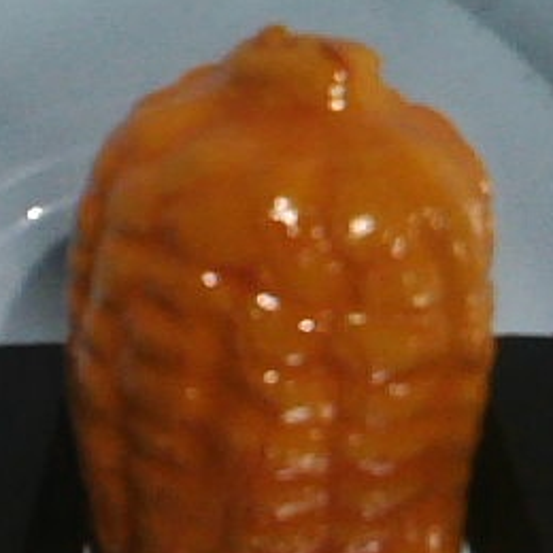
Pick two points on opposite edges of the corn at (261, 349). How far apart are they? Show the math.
Actual size ≈ 4.0 cm
Endpoints: (71, 349), (492, 349)
Size in pixels = 492 - 71 = 421 px
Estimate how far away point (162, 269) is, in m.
0.091
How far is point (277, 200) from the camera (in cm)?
9.0
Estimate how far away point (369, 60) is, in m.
0.102
